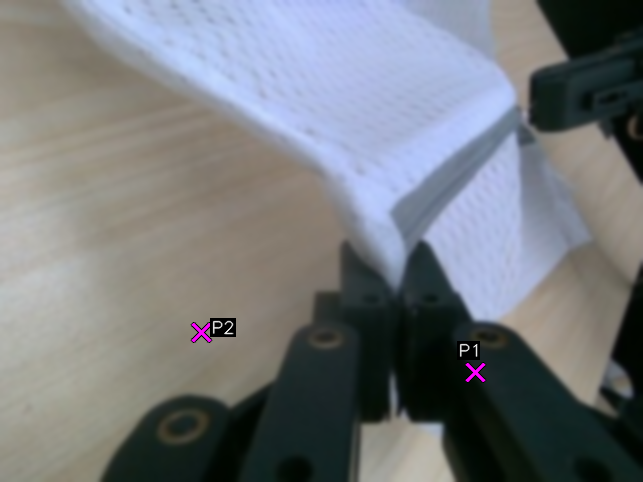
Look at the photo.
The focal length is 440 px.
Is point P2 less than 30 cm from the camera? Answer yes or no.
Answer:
yes
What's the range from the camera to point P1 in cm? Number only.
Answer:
6.2
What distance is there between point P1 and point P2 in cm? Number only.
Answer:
9.2
